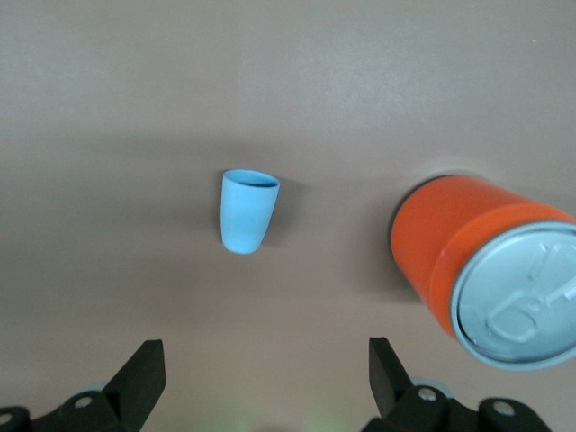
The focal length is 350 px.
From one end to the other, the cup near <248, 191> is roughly 0.119 m.
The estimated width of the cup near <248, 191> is 0.069 m.
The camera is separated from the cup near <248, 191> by 0.455 m.
